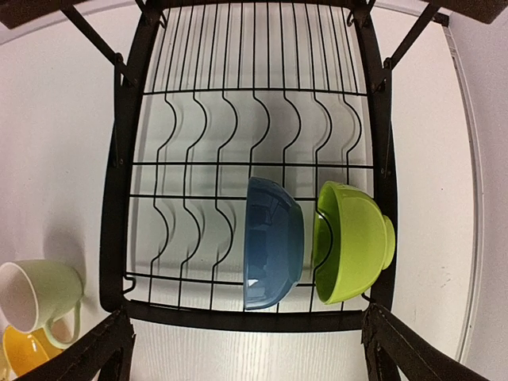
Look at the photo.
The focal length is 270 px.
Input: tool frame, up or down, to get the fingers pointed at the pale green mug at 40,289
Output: Move the gripper down.
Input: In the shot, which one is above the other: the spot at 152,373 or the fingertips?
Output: The fingertips appear above the spot at 152,373 in the shot.
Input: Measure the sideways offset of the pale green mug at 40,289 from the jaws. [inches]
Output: From here, 8.6 inches to the left.
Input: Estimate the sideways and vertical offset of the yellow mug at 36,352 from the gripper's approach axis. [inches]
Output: In the end effector's frame, pointing the fingers straight at the yellow mug at 36,352 calls for a shift of 12.7 inches to the left and 10.2 inches down.
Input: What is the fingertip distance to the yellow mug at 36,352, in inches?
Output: Close to 16.6 inches.
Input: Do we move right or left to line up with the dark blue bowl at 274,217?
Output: Easy: right.
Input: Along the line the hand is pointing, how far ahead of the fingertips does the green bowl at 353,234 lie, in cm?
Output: About 9.3 centimetres.
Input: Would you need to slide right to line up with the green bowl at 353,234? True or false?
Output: True.
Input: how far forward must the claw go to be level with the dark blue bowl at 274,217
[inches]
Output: About 4.2 inches along the axis.
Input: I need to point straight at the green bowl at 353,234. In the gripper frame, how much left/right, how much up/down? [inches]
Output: The gripper should go 3.1 inches to the right and 1.0 inches down.
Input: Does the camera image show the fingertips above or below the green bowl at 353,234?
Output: In the camera image, the fingertips are below the green bowl at 353,234.
